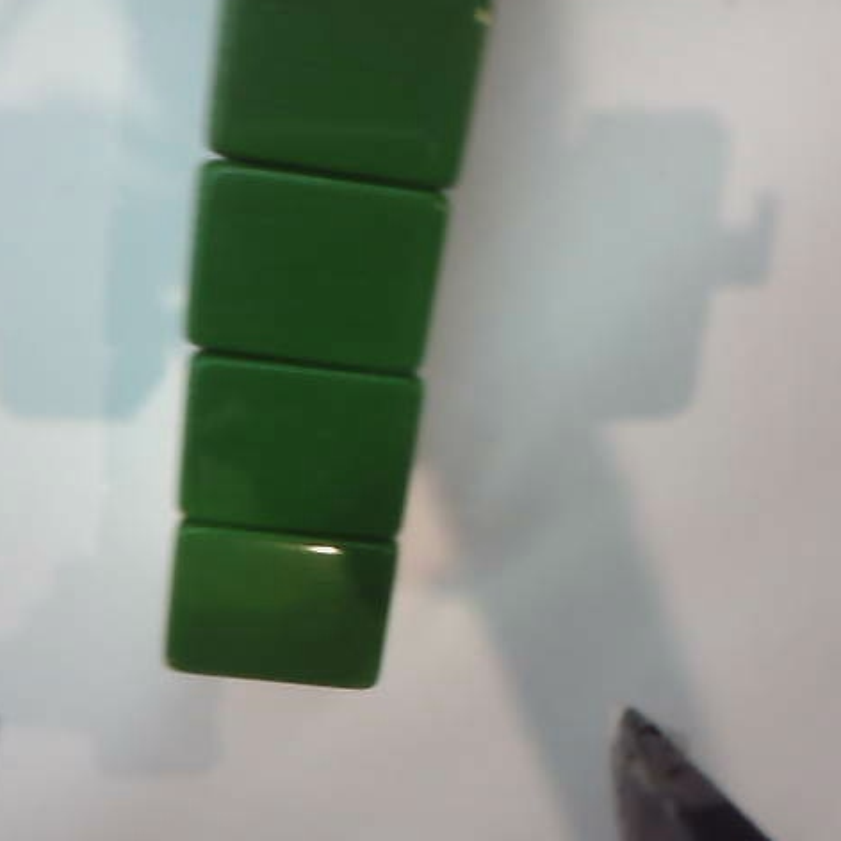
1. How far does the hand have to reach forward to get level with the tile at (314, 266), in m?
0.071
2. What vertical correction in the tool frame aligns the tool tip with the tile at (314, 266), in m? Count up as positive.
0.034
